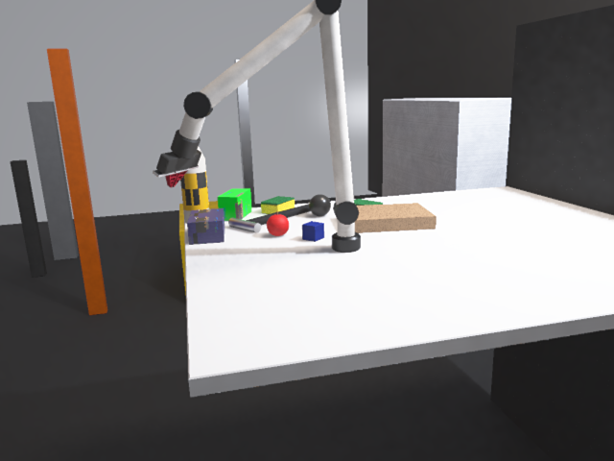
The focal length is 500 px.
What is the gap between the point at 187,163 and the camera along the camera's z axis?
3.654 feet

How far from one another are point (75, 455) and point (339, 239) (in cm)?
143.6

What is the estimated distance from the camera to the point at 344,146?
1.12 m

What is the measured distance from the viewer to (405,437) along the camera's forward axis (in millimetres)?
1917

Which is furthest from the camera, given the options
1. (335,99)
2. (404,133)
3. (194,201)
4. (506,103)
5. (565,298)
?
(404,133)

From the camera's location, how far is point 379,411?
207.7 cm

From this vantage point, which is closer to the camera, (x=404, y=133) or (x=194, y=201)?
(x=194, y=201)

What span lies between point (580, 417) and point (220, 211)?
131.3cm

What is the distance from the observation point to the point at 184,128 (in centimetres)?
104.9

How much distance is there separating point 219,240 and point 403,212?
0.50 m

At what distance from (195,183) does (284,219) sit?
320 mm

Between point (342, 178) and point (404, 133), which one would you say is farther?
point (404, 133)

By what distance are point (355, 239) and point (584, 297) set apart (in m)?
0.48

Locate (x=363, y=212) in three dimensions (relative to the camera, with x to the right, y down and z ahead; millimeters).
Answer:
(155, -49, 1395)

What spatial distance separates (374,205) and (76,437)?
1.50 m

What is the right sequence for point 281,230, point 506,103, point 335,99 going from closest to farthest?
1. point 335,99
2. point 281,230
3. point 506,103

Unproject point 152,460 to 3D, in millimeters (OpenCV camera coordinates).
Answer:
(-566, 840, 1843)

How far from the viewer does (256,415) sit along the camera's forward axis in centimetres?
208.1

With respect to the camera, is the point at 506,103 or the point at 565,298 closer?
the point at 565,298

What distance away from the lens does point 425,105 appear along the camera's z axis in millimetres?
2516

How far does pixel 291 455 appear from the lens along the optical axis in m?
1.84

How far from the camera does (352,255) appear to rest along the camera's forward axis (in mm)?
1149

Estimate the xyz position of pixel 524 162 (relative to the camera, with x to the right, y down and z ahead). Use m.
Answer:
(0.763, -0.237, 1.770)
